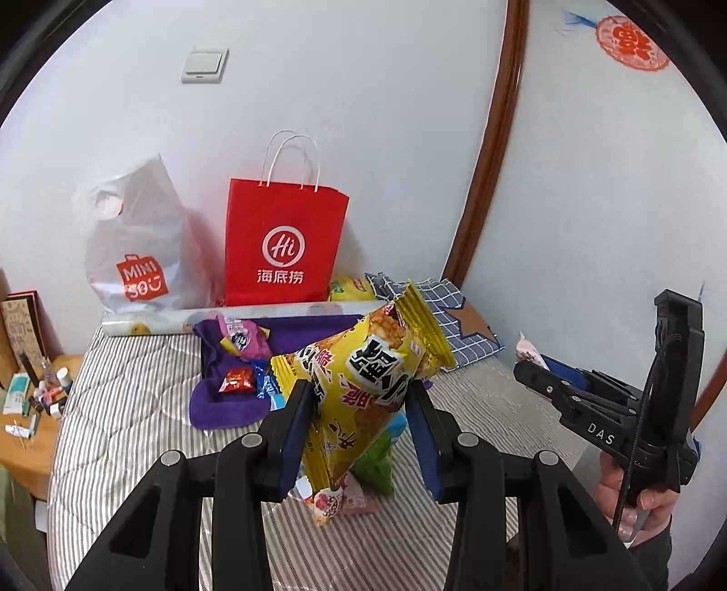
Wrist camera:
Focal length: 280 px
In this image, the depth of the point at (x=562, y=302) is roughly 22.5 in.
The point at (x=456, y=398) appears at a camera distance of 18.9 in.
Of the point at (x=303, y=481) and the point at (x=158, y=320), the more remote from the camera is the point at (x=158, y=320).
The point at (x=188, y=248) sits 16.9 in from the camera.
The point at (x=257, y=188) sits 17.4 in from the camera.
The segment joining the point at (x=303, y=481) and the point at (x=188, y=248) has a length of 16.8 in.
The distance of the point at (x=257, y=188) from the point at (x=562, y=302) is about 28.9 in.
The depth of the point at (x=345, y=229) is 26.9 in.
